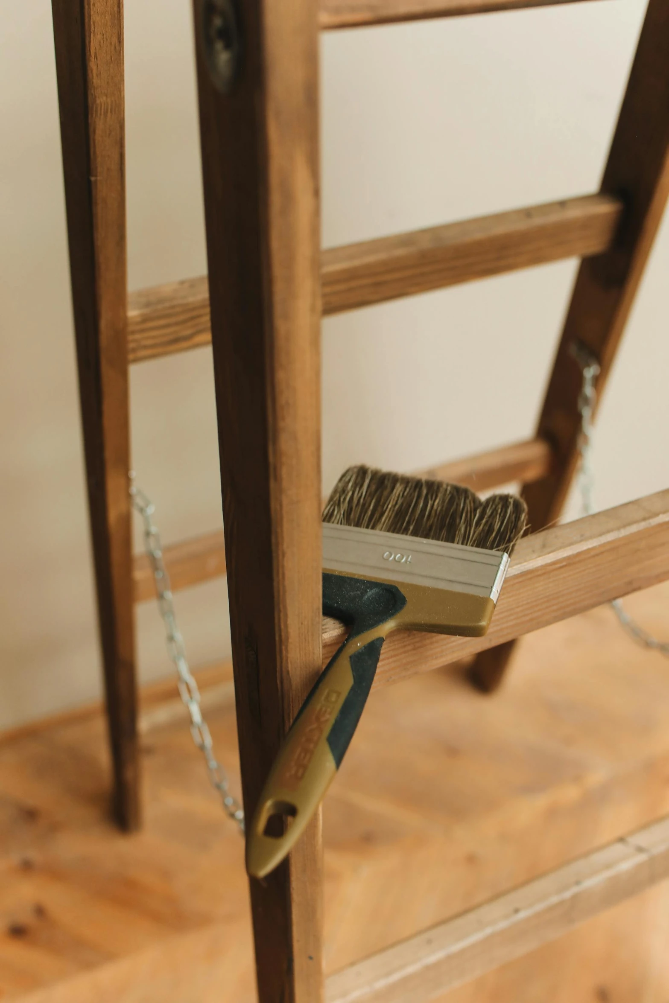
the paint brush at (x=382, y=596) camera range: 645 mm
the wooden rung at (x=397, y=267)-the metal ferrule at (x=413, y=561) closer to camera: the metal ferrule
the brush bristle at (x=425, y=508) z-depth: 709 mm
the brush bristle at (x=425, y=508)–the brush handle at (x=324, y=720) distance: 160 mm
